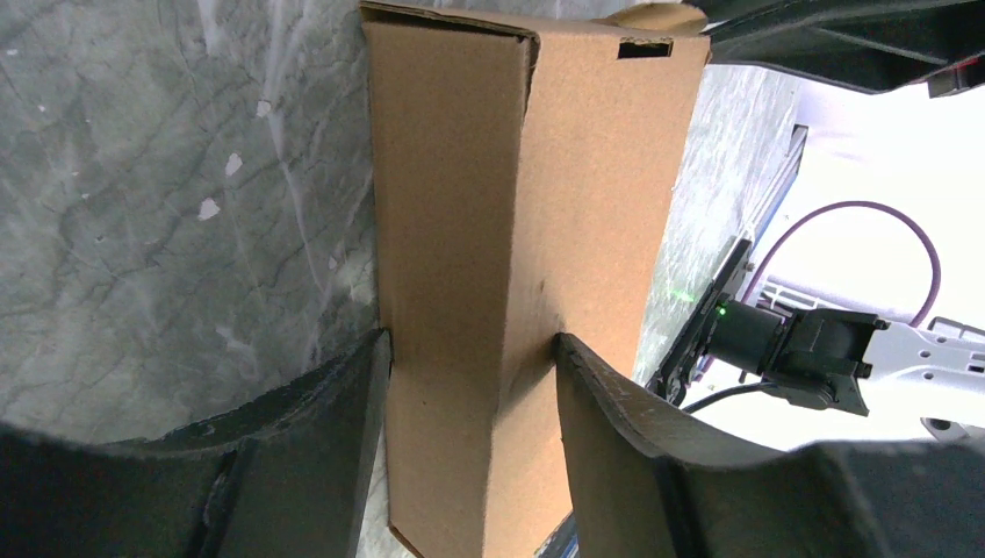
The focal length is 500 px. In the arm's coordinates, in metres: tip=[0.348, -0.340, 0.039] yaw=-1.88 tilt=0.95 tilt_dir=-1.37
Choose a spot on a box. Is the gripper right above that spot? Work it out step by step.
Box: at (531, 109)
Spot straight below the gripper: (470, 340)
Offset right in the picture: about -0.012 m, ignoring height (the point only appears right of the landing spot because of the viewpoint)
Offset up in the picture: about 0.070 m
Picture right, in the arm's axes = (cos(yaw), sin(yaw)) = (cos(-1.88), sin(-1.88)) = (-0.304, -0.953)
Picture up, in the arm's axes = (-sin(yaw), cos(yaw)) = (0.953, -0.304)
Move = offset right * picture right + offset up * picture up = -0.012 * (-0.304, -0.953) + 0.070 * (0.953, -0.304) = (0.070, -0.010) m
New position = tip + move = (0.348, -0.340) + (0.070, -0.010) = (0.418, -0.350) m
Distance to move = sqrt(0.070^2 + (-0.010)^2) = 0.071 m
Lined up (within 0.02 m)? 0.071 >= 0.02, so no
